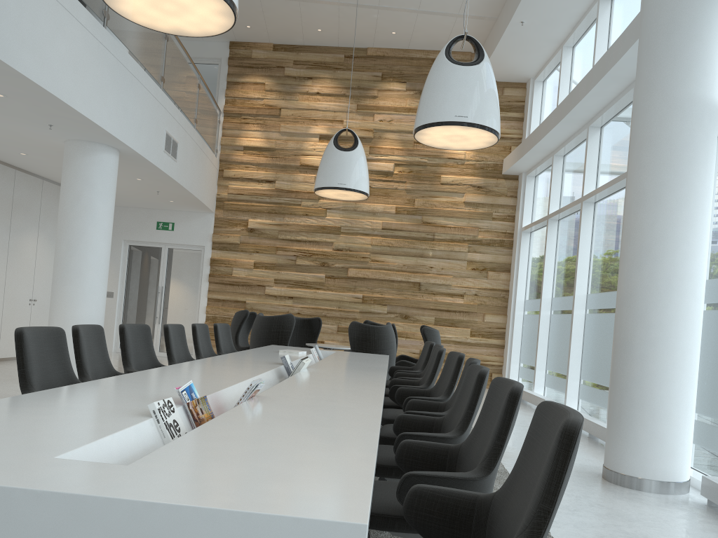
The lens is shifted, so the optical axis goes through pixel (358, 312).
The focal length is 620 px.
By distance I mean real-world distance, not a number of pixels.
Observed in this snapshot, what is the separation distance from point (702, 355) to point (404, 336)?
722 cm

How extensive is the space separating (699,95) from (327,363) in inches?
149

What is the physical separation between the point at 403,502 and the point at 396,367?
537 centimetres

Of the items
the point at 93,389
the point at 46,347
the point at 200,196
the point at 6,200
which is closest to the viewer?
the point at 93,389

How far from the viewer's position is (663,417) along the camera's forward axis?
4.91 metres

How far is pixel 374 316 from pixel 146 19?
8.81 m

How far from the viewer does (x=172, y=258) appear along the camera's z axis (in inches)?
518

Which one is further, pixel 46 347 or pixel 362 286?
pixel 362 286

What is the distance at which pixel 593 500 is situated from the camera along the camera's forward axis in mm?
4532

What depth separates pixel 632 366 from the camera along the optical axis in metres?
5.06

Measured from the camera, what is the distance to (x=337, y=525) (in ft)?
4.40

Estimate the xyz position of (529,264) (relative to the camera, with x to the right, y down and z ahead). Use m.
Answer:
(3.28, -0.92, 11.98)

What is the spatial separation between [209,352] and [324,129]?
24.1 feet

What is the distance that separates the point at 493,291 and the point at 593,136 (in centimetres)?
410

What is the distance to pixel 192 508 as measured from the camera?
4.46 ft

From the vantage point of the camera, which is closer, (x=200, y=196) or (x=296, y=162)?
(x=200, y=196)

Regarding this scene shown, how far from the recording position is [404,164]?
12600 millimetres

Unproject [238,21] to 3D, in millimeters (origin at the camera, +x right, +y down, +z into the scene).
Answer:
(-2341, -5631, 12035)

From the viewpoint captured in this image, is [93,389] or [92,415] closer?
[92,415]

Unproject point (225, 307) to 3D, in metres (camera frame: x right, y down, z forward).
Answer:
(-2.77, -0.10, 12.92)

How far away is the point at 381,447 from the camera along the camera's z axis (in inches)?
140

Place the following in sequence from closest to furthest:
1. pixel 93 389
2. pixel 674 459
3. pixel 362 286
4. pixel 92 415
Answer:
1. pixel 92 415
2. pixel 93 389
3. pixel 674 459
4. pixel 362 286

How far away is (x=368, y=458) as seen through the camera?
1966mm
